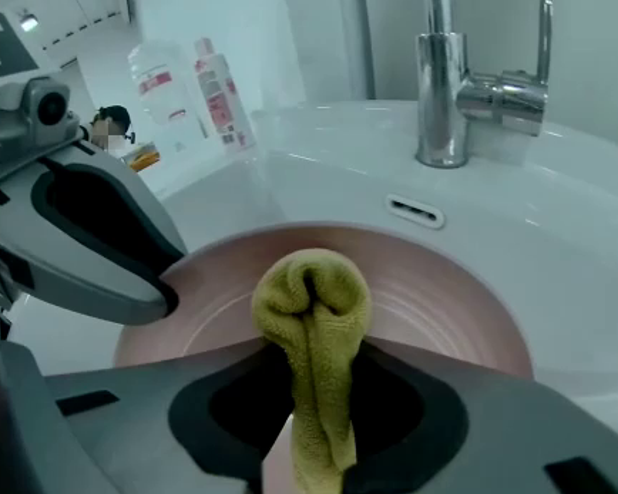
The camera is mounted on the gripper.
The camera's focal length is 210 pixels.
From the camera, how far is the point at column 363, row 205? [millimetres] 202
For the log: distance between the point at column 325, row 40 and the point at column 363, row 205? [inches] 14.1
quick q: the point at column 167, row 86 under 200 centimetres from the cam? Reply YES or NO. YES
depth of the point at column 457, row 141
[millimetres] 142
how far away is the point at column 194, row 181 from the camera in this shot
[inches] 12.7
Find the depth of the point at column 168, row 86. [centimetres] 95.3
